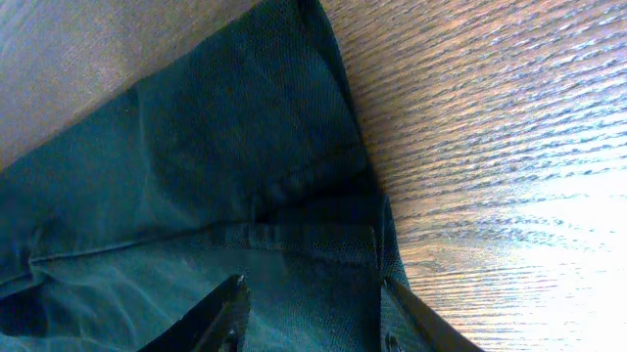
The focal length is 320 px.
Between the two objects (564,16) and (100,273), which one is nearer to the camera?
(564,16)

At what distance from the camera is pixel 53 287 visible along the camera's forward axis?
0.814 ft

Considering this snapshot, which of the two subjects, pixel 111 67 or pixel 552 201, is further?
pixel 111 67

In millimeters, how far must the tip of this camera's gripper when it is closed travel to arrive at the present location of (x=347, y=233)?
23

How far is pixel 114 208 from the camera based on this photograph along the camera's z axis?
0.572 feet

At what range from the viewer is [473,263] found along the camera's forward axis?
0.103 metres

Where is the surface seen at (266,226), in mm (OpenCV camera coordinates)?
(-17, 20, 121)

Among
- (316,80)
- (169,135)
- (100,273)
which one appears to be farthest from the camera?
(100,273)

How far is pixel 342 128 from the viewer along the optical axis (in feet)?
0.347

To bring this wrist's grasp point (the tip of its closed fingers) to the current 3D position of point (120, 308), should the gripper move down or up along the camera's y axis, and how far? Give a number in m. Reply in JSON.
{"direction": "down", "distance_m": 0.054}

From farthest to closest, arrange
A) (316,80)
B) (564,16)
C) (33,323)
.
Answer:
(33,323)
(316,80)
(564,16)

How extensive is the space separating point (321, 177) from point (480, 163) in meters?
0.050

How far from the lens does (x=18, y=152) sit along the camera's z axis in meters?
0.214

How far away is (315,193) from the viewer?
11.6cm

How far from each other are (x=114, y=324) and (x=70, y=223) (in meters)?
0.078

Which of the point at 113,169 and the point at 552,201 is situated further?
the point at 113,169

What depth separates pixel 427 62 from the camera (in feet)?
0.301

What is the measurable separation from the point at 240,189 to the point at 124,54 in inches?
3.33

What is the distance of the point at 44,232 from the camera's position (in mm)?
225

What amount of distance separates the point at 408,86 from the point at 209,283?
11.8 cm

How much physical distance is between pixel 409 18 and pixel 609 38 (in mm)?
47

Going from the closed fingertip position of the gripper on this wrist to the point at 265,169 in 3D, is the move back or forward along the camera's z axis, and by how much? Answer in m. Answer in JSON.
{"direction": "forward", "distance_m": 0.024}

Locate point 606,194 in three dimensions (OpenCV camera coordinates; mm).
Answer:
(78, 5, 83)

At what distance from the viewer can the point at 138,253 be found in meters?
0.166

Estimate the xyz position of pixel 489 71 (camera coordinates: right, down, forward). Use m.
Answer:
(0.049, -0.028, 0.086)

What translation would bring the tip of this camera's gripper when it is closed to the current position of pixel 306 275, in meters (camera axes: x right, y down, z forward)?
(-0.001, 0.002, 0.021)

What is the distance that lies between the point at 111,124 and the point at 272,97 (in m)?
0.099
